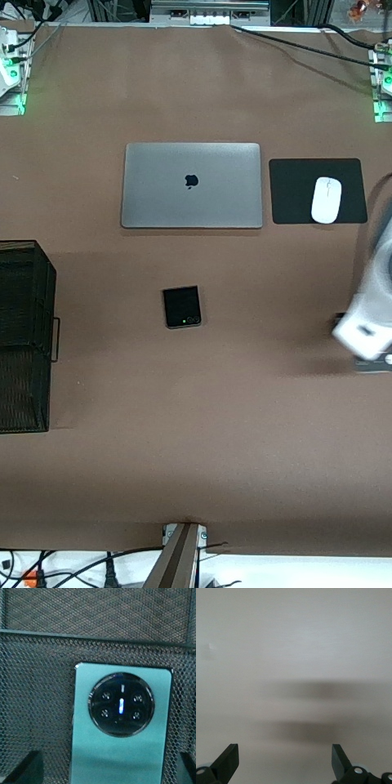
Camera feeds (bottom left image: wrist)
Q: What is the Euclidean distance from the gripper fingertips to the phone at (x=117, y=738)? Give it in centimetres.
A: 1.4 cm.
